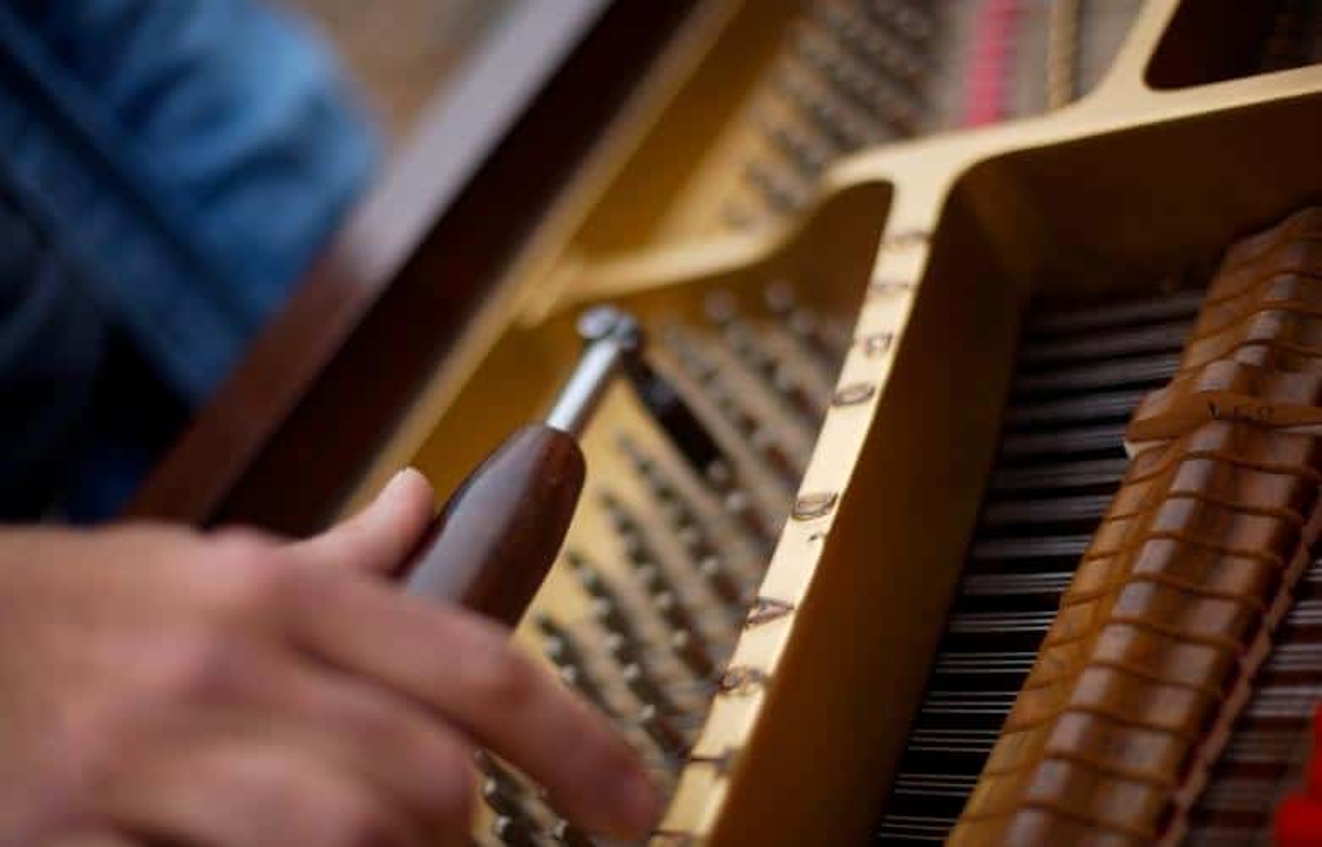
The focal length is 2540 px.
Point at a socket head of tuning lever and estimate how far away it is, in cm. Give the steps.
Position in the image: (648, 383)
Opposite edges: (578, 332), (729, 475)
Apparent span = √((729 - 578)² + (475 - 332)²) = 208 px
Actual span ≈ 6.0 cm
Distance = focal length × actual span / apparent span = 2540 × 6.0 / 208 = 73.3 cm
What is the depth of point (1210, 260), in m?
0.701
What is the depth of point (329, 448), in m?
0.786
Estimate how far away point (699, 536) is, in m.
0.756
